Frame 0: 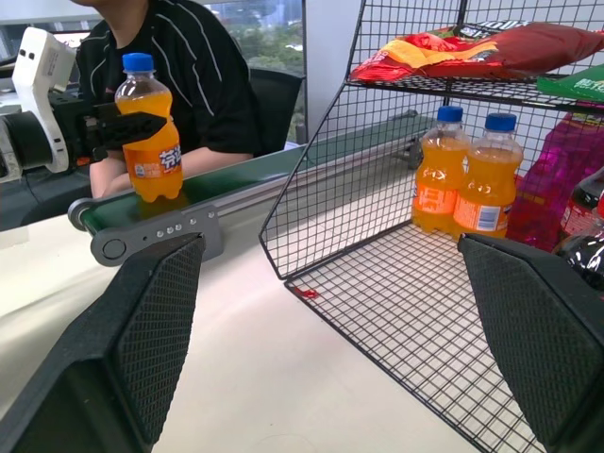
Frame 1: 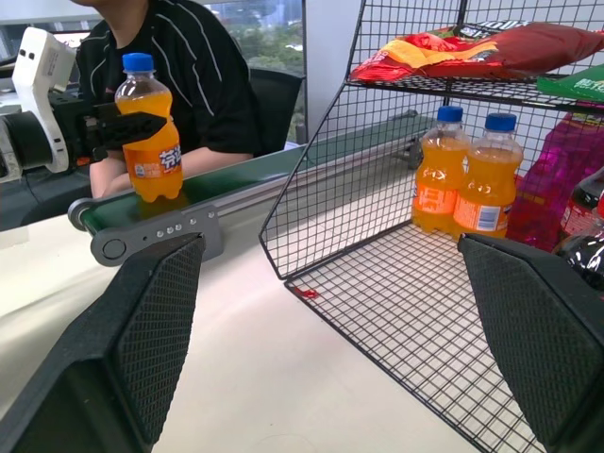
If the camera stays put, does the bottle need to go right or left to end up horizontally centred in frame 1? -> left
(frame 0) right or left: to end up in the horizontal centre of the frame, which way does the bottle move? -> left
